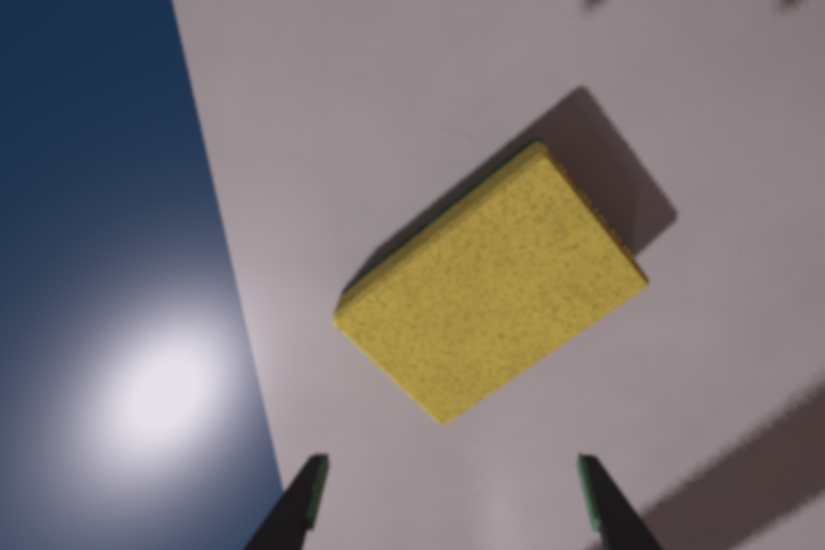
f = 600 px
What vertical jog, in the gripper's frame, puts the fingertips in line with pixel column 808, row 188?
Up 28 mm.
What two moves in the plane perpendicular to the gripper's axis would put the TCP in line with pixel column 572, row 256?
Right 46 mm, then up 10 mm.
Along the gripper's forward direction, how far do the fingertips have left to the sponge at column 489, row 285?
Approximately 95 mm.
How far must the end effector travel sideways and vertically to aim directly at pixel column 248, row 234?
Left 87 mm, then up 8 mm.
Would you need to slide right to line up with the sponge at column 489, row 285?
Yep.
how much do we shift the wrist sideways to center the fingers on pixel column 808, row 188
Right 147 mm.
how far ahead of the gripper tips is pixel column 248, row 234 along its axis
Approximately 121 mm.
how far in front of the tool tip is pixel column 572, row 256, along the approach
Approximately 96 mm.
